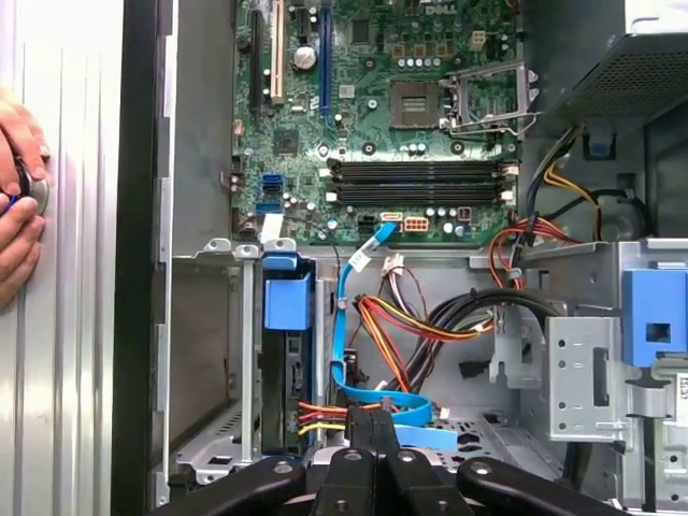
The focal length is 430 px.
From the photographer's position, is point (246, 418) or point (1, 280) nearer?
point (246, 418)

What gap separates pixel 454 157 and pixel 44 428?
1.484 feet

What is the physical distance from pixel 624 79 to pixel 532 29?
0.376ft

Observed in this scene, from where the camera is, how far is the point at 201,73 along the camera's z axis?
313mm

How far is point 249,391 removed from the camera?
22.7cm

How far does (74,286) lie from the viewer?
0.402 m

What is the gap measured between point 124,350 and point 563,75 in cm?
32.0

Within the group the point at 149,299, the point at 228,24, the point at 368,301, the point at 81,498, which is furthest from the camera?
the point at 81,498

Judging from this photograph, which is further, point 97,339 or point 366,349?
point 97,339

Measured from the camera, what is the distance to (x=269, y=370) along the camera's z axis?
22.8cm

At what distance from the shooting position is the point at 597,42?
24.1 centimetres

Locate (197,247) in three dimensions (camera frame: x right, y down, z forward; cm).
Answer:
(-10.7, -1.2, 30.9)

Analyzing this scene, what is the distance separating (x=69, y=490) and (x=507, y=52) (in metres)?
0.559

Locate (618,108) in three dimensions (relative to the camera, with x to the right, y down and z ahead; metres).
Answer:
(0.198, -0.113, 0.304)

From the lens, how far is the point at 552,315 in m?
0.258

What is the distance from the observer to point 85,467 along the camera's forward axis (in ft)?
1.298

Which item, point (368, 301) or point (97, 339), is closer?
point (368, 301)

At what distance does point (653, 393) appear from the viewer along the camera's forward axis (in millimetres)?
197

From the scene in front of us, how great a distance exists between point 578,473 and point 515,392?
143mm

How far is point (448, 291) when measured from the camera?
365 millimetres

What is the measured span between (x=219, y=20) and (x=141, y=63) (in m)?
0.160

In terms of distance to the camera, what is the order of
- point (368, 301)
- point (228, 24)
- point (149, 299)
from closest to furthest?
point (149, 299) < point (368, 301) < point (228, 24)

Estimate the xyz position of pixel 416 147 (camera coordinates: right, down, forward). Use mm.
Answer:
(61, -98, 357)
